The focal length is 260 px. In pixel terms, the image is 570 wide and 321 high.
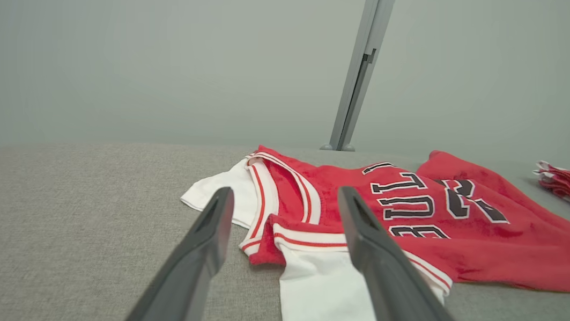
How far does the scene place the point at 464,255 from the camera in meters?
0.223

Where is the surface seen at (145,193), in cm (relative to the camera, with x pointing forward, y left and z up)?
(27.7, 14.5, -3.5)

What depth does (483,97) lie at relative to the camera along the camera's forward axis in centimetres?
76.0

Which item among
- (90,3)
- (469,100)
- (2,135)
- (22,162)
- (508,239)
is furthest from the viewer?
(469,100)

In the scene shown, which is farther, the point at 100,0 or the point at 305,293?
the point at 100,0

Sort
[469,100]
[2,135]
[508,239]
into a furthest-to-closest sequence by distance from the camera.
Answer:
[469,100]
[2,135]
[508,239]

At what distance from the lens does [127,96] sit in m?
0.615

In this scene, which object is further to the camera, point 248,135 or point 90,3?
point 248,135

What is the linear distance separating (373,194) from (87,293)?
0.259m

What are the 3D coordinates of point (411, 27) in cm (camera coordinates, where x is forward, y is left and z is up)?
(64.0, -30.7, 32.1)

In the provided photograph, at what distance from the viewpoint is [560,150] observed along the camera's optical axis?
90.7 centimetres

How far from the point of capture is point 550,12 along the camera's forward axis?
656 millimetres

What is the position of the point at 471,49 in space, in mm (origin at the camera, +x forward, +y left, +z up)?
(683, -492, 293)

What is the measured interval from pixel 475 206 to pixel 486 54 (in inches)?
25.22

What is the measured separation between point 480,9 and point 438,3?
4.75 inches

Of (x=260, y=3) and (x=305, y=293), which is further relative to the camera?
(x=260, y=3)

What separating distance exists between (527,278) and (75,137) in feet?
2.781

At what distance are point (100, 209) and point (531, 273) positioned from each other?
1.340 feet

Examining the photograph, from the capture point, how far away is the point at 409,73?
698mm

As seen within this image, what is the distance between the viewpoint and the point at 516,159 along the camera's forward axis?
2.952 ft

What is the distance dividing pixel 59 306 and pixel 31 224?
10.1cm

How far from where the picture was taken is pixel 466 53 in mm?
689

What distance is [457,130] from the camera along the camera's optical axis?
2.649 feet
